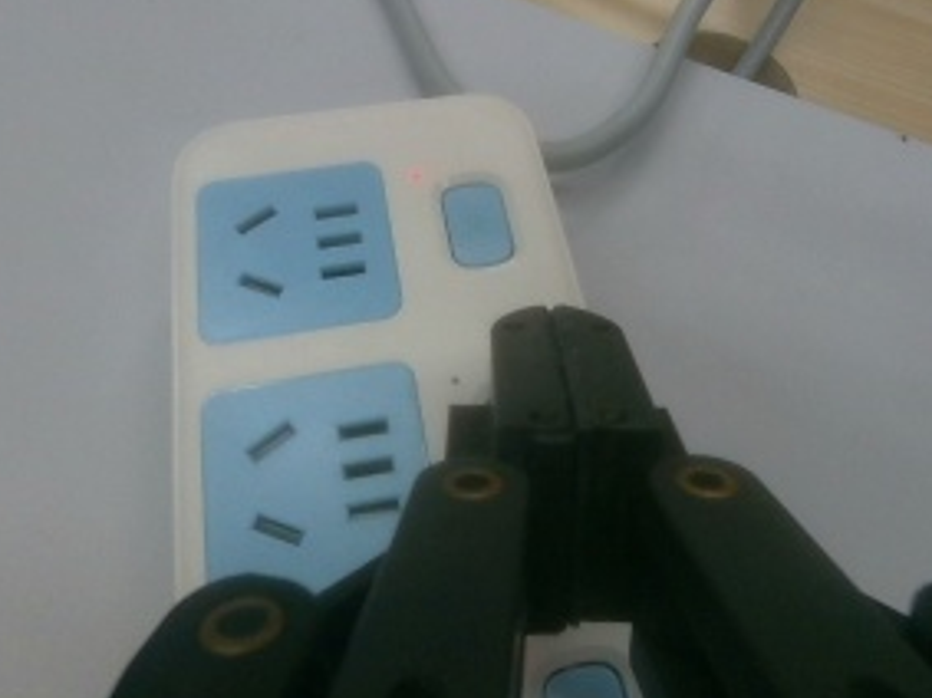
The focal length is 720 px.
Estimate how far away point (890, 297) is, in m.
0.16
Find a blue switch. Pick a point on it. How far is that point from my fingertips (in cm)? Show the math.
Where the fingertips would meet: at (542, 361), depth ≈ 11.2 cm
Blue switch: at (475, 209), depth ≈ 13.3 cm
Ahead = object depth − fingertip depth = 13.3 − 11.2 = 2.1 cm
Right of the fingertips ≈ -1.1 cm
Down from the fingertips ≈ -2.7 cm
Distance = √(ahead² + right² + down²) = √(2.1² + (-1.1)² + (-2.7)²) = 3.6 cm
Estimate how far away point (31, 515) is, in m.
0.14
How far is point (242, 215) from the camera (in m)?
0.13
